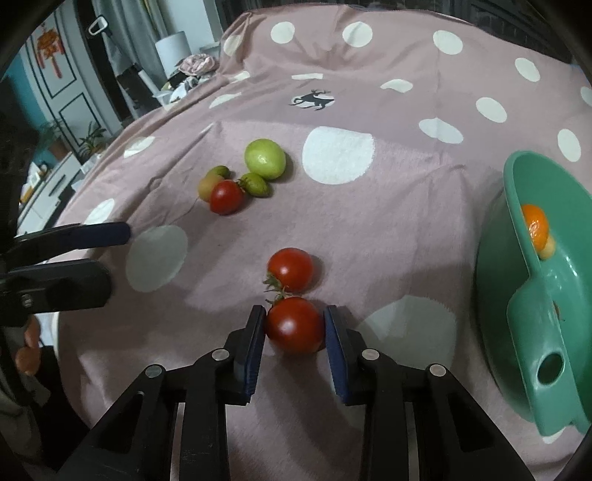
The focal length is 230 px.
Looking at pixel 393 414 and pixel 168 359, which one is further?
pixel 168 359

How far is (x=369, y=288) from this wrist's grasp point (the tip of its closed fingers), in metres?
0.046

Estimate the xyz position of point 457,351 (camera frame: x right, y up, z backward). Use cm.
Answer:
(8.0, -4.8, -8.2)

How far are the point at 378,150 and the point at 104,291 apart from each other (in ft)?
0.699

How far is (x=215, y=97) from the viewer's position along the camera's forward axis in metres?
0.381

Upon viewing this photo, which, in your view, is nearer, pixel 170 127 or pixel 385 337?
pixel 385 337

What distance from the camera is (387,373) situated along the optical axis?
0.066 meters

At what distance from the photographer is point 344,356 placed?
0.078m

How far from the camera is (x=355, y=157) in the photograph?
0.187 metres

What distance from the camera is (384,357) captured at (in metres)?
0.075

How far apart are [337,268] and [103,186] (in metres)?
0.399

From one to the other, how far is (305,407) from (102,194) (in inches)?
15.73

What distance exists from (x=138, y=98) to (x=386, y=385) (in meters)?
1.528

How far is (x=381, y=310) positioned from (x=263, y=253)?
9.0cm

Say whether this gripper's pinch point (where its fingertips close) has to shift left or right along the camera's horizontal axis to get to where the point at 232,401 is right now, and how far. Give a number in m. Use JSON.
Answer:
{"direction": "left", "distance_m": 0.023}

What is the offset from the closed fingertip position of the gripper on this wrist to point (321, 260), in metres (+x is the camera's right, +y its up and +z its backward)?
(0.017, 0.031, -0.023)

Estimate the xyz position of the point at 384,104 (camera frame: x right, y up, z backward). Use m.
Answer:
(0.142, 0.231, -0.280)

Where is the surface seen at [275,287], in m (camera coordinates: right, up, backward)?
(-0.011, -0.020, -0.129)

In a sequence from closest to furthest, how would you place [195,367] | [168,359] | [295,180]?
[195,367]
[168,359]
[295,180]

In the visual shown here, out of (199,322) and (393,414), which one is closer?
(393,414)

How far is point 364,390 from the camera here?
0.065 metres

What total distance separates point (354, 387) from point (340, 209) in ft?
0.442

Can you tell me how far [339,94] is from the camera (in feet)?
1.026

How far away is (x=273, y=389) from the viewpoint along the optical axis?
0.108 metres

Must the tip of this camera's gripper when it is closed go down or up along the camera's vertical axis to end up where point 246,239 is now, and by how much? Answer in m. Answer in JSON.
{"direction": "up", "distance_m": 0.046}

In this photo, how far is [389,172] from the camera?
0.175 m

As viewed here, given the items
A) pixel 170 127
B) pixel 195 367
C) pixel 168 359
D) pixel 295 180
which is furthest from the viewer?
pixel 170 127
